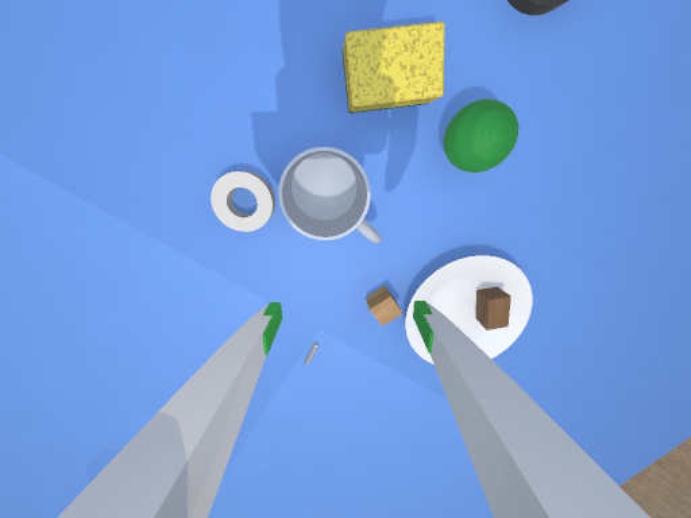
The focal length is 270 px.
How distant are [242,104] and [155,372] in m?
0.369

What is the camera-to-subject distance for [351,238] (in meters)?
0.327

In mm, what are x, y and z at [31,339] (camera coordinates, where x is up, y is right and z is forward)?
(-102, -400, 338)

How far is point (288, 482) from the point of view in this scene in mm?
476

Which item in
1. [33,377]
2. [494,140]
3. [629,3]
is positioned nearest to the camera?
[494,140]

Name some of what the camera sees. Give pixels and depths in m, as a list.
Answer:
- sponge (394, 66): 0.234 m
- ball (481, 135): 0.238 m
- plate (462, 301): 0.368 m
- mug (325, 194): 0.302 m
- block (383, 305): 0.328 m

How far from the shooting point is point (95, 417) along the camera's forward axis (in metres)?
0.390

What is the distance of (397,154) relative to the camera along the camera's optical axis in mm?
297

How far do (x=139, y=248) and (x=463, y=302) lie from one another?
0.415 metres

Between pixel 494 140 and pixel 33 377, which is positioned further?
pixel 33 377

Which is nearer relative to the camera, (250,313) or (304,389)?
(250,313)

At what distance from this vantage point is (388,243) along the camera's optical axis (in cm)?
33.3

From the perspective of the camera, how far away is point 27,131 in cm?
26.1

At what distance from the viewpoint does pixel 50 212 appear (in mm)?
289

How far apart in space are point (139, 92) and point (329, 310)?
31.1cm

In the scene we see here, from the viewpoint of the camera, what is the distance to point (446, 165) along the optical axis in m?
0.306

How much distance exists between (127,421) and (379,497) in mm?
464

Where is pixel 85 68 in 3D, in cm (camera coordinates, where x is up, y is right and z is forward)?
(17.8, -24.3, 24.8)
